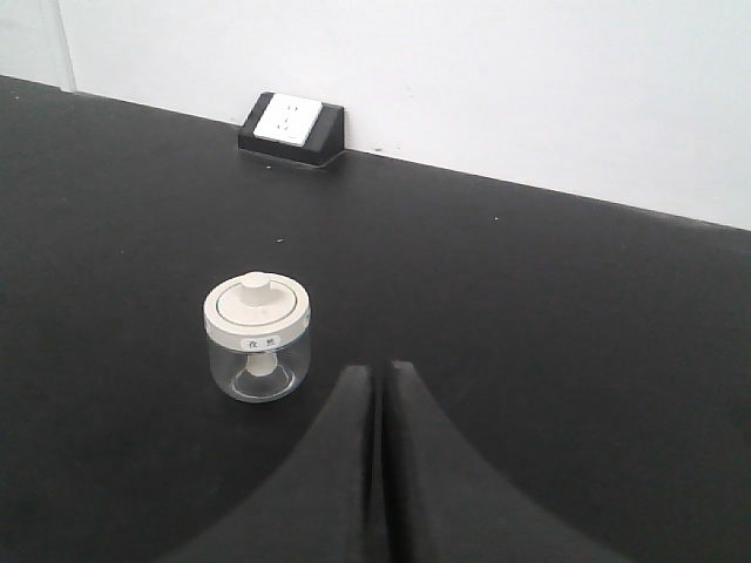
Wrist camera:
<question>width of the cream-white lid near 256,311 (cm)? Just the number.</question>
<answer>8</answer>
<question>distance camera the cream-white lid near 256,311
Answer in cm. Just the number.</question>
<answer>43</answer>
